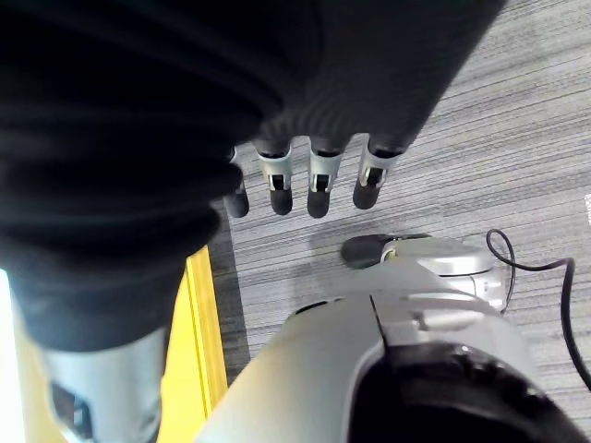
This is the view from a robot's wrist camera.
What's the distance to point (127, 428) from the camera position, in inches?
2.5 inches
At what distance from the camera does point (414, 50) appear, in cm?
6.3 centimetres
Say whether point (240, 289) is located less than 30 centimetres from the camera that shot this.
No
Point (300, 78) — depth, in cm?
6.8 centimetres
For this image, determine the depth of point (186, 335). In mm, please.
477 millimetres
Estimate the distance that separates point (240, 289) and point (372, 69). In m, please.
0.623 metres
